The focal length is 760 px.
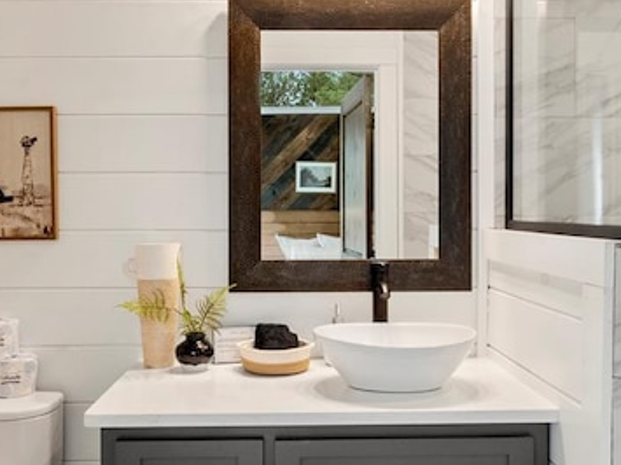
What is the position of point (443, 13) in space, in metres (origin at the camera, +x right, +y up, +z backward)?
(0.38, 0.63, -2.15)

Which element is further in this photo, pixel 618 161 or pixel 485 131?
pixel 485 131

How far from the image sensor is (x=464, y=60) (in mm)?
2160

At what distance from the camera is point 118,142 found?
217cm

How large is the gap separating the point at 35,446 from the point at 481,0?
1.75 m

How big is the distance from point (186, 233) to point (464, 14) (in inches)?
40.1

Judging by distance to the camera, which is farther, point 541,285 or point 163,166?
point 163,166

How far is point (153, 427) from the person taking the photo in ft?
5.39

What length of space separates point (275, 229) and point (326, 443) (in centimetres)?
71

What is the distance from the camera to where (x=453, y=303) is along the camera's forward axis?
2218mm

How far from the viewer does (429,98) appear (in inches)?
85.4

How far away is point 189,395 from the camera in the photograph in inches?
70.3

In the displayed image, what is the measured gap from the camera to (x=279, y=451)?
1.64m

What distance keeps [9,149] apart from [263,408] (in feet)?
3.57

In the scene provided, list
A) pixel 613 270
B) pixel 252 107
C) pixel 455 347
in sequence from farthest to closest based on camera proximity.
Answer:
pixel 252 107 > pixel 455 347 > pixel 613 270

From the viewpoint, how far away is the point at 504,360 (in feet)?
6.73

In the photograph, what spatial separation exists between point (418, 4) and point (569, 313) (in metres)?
1.03

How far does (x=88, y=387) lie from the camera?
86.5 inches

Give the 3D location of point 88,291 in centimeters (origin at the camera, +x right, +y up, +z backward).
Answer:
(-64, -17, -218)

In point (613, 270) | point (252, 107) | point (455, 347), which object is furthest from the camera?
point (252, 107)

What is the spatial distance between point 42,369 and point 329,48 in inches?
49.0

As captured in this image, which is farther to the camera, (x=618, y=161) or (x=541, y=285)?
(x=541, y=285)

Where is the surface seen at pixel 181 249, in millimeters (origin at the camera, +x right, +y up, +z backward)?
(-373, -47, -2179)
